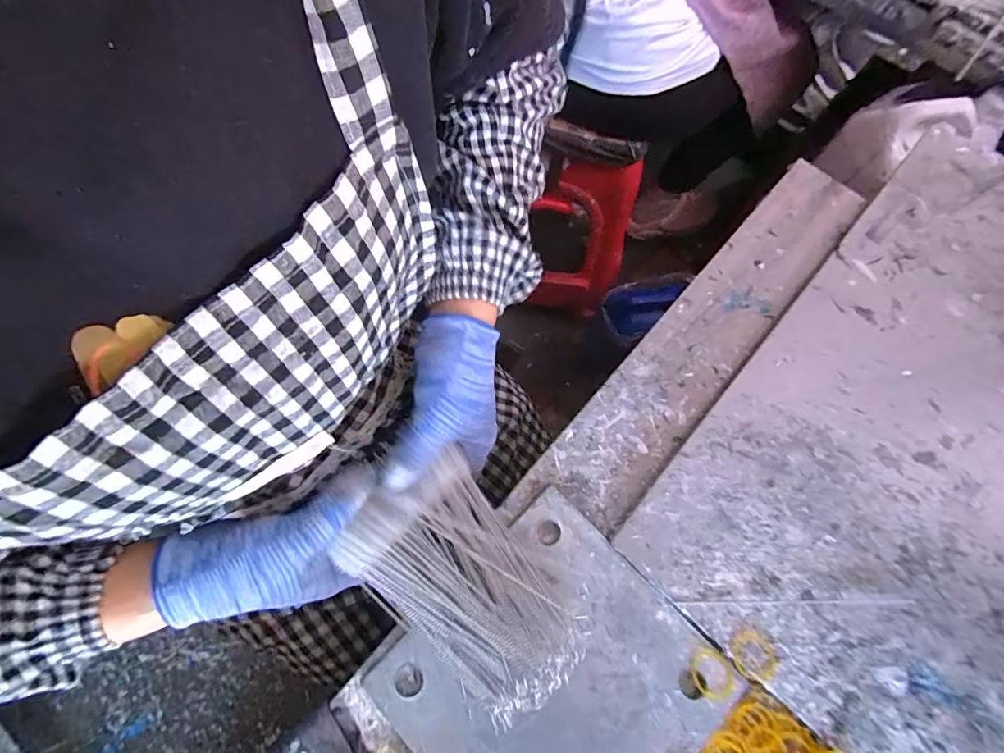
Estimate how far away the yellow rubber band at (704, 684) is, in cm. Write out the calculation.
Edges: (711, 648), (712, 701)
Physical size ~ 3.7 cm
Size in pixels = sqrt((712 - 711)**2 + (701 - 648)**2) = 53 px
Focal length ~ 470 px
Depth = focal length * physical size / size in pixels = 470 * 3.7 / 53 = 32.8 cm
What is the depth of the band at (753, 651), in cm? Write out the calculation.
Edges: (732, 635), (772, 675)
Physical size ~ 4.0 cm
Size in pixels = sqrt((772 - 732)**2 + (675 - 635)**2) = 57 px
Depth = focal length * physical size / size in pixels = 470 * 4.0 / 57 = 33.0 cm
